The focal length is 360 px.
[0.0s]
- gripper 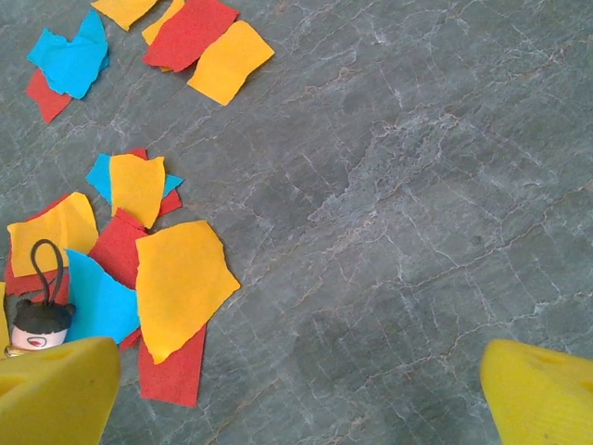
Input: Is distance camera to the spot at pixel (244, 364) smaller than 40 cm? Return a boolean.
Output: true
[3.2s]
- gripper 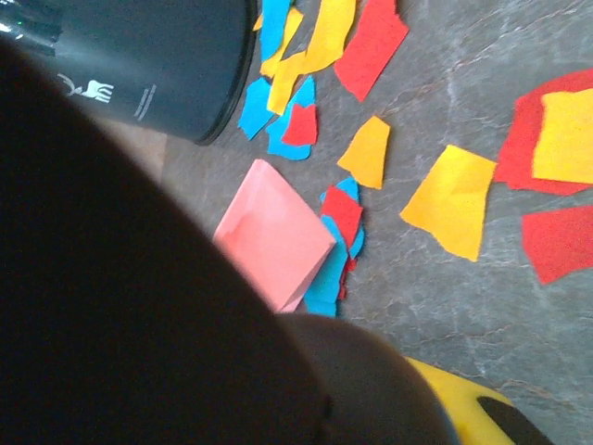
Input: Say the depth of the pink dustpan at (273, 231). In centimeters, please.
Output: 34.4 cm
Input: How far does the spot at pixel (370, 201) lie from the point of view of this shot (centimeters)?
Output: 25.2 cm
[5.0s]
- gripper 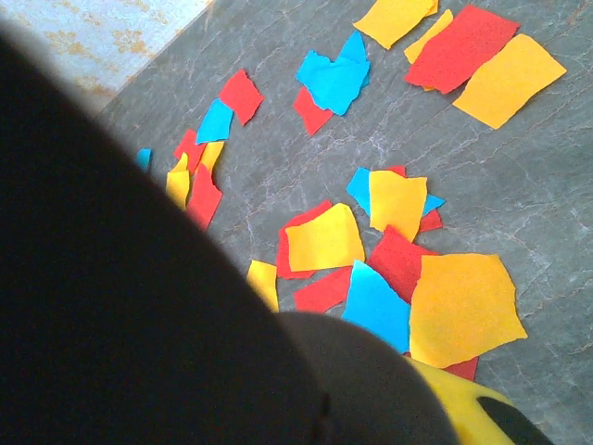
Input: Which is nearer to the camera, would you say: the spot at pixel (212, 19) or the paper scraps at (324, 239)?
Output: the paper scraps at (324, 239)
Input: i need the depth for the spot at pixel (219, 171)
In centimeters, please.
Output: 40.3 cm
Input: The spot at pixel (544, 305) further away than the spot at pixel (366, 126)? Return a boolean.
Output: false
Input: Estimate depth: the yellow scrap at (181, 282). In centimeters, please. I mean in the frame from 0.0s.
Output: 21.3 cm
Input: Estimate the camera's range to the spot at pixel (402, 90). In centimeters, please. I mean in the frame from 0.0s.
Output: 20.5 cm
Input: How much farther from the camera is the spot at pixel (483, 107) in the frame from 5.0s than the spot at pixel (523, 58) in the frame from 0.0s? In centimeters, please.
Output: 4.6 cm
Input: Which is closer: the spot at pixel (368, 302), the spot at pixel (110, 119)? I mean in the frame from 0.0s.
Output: the spot at pixel (368, 302)
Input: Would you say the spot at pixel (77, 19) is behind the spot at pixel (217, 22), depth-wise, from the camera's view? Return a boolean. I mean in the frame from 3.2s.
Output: false
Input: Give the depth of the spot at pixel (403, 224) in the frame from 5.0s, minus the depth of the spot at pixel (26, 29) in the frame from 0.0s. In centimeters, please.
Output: -5.4 cm
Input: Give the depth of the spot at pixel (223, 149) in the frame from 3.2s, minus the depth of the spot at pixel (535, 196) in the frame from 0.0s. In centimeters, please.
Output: 29.1 cm
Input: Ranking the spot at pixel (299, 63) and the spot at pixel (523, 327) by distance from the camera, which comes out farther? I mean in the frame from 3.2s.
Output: the spot at pixel (299, 63)
